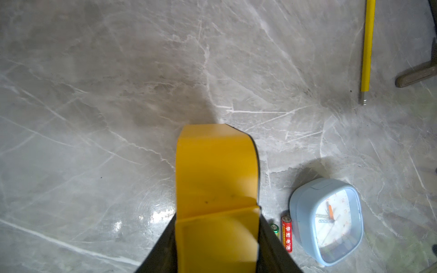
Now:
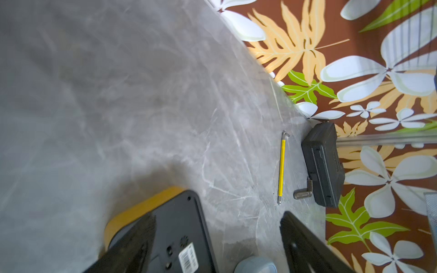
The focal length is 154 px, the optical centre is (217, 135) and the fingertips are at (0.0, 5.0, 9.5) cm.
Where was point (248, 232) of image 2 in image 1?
[307, 153]
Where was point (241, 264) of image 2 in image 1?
[299, 192]
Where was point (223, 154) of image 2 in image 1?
[239, 58]
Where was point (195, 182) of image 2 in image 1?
[203, 113]
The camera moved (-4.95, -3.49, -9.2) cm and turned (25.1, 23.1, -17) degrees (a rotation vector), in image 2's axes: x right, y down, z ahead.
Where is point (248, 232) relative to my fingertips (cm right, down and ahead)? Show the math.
Match in image 1: (307, 153)
Lens distortion: small
Without the rotation = (307, 153) rotated by (-25.1, -23.1, 17) degrees = (226, 241)
Parallax in x = 226 − 248 = -22 px
Pixels from centre = 226 − 217 = 9 px
Depth = (focal length × move right − pixels from centre × move ahead) / parallax = (154 × (-4.95) − 9 × (-9.2)) / (-22) = (-762.3 − (-82.8)) / (-22) = -679.5 / (-22) = 30.9 cm
Right of the camera ≈ 6.3 cm
Down from the camera ≈ 18.4 cm
From the fingertips = (right, down, depth) − fingertips = (6.3, 18.4, 30.9) − (0.0, 5.0, 9.5) = (6.3, 13.4, 21.4) cm
Is that point where the fingertips would close? no
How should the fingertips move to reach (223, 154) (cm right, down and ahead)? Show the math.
Match in image 1: (239, 58)
Lens distortion: small
Without the rotation = (239, 58) rotated by (-25.1, -23.1, 17) degrees = (187, 131)
Parallax in x = 187 − 223 = -36 px
Pixels from centre = 187 − 217 = -30 px
Depth = (focal length × move right − pixels from centre × move ahead) / parallax = (154 × (-4.95) − (-30) × (-9.2)) / (-36) = (-762.3 − 276) / (-36) = -1038.3 / (-36) = 28.8 cm
Right of the camera = (x − centre x) × depth / focal length = (223 − 217) × 28.8 / 154 = 1.1 cm
Down from the camera = (y − centre y) × depth / focal length = (154 − 135) × 28.8 / 154 = 3.6 cm
From the fingertips = (right, down, depth) − fingertips = (1.1, 3.6, 28.8) − (0.0, 5.0, 9.5) = (1.1, -1.4, 19.3) cm
Is that point where the fingertips would close? no
